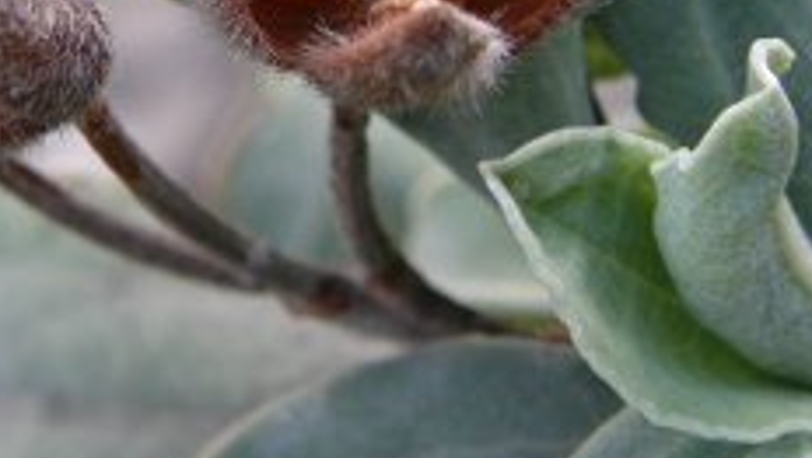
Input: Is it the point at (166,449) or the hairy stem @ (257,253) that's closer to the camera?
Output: the hairy stem @ (257,253)
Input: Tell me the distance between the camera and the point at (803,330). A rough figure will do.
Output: around 9 centimeters
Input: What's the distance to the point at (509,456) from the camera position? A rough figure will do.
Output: around 10 centimeters
